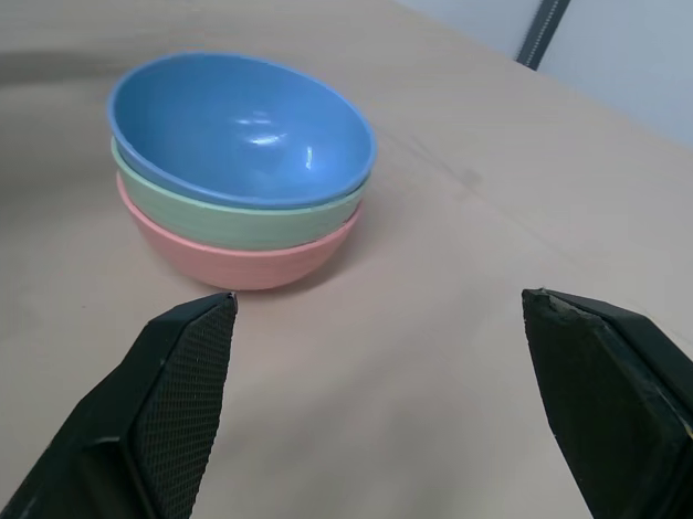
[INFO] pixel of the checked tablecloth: Checked tablecloth not found.
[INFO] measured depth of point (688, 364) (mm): 65
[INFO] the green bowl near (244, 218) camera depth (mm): 198
